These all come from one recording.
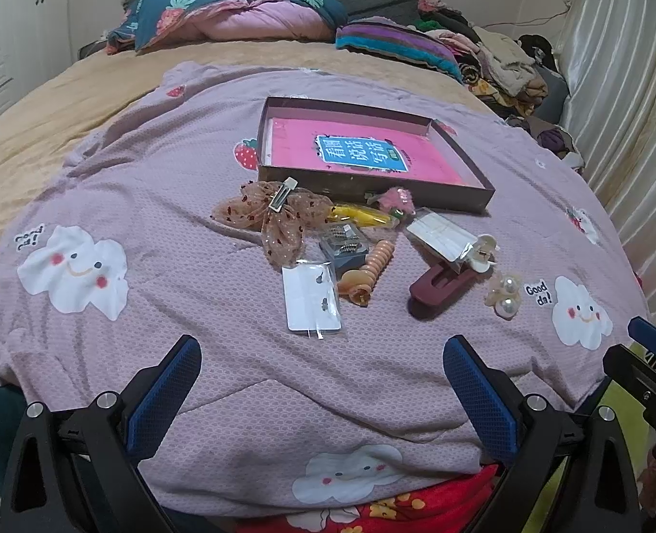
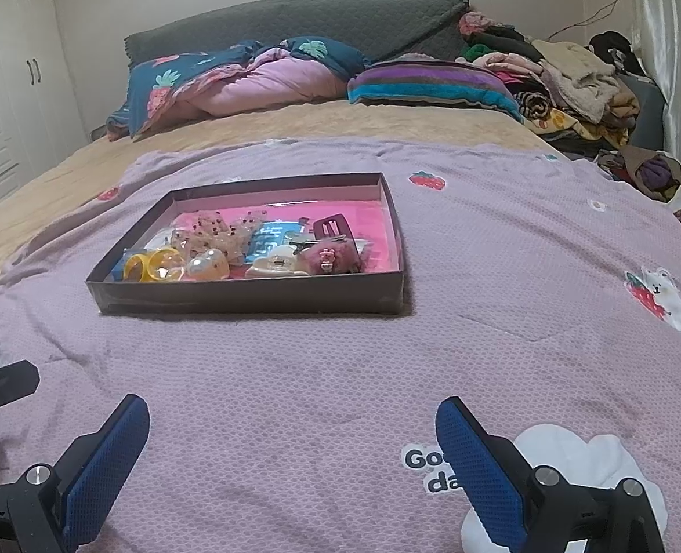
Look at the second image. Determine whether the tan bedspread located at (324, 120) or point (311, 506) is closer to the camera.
point (311, 506)
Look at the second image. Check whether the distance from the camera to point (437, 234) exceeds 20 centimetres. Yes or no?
yes
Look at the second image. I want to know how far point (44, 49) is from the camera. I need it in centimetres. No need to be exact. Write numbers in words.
one hundred fifty-seven centimetres
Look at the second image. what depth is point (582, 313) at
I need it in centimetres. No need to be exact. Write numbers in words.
twenty-seven centimetres
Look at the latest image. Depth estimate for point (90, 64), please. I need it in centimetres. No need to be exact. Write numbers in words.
one hundred eighty-nine centimetres
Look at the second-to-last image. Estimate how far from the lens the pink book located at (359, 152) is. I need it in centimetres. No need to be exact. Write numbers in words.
forty centimetres
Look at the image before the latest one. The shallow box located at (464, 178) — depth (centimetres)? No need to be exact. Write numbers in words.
forty-one centimetres
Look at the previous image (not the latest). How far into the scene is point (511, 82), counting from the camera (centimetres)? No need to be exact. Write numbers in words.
one hundred thirty-one centimetres
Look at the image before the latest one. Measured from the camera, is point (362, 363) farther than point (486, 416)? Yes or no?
yes
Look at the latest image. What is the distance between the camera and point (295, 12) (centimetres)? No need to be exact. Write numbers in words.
one hundred sixty-seven centimetres
